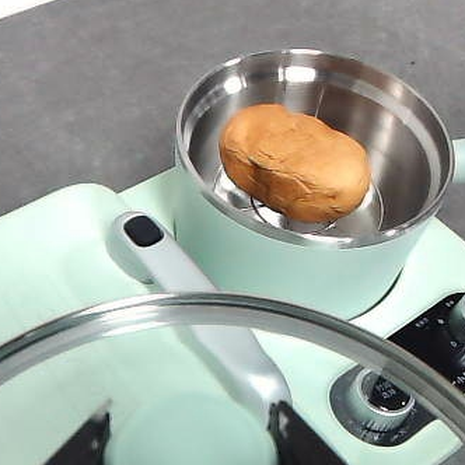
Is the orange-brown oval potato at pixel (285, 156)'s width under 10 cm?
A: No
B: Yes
B
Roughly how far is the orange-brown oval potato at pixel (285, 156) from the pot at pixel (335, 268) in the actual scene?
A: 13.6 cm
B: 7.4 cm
B
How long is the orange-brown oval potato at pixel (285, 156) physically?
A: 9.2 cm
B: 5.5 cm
A
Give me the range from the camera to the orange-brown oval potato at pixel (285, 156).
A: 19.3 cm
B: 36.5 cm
B
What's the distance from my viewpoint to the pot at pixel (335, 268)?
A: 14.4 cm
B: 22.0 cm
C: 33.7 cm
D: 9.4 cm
C
